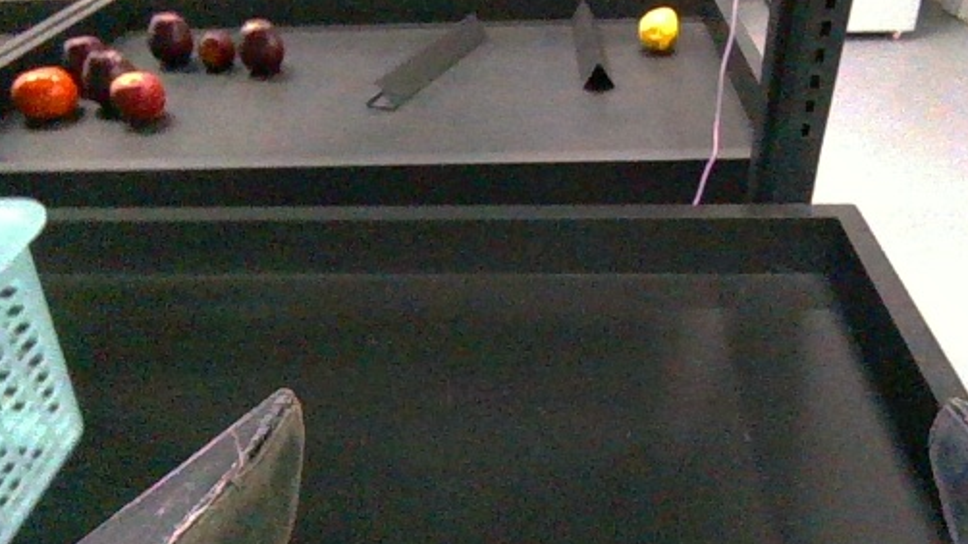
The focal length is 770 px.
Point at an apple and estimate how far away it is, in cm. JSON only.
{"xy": [170, 39], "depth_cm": 134.4}
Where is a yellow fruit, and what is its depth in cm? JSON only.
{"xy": [658, 26], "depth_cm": 131.6}
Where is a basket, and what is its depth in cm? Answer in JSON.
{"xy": [6, 408], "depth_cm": 49.8}
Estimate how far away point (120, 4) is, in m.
1.493
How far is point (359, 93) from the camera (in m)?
1.227
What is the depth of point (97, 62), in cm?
119.8
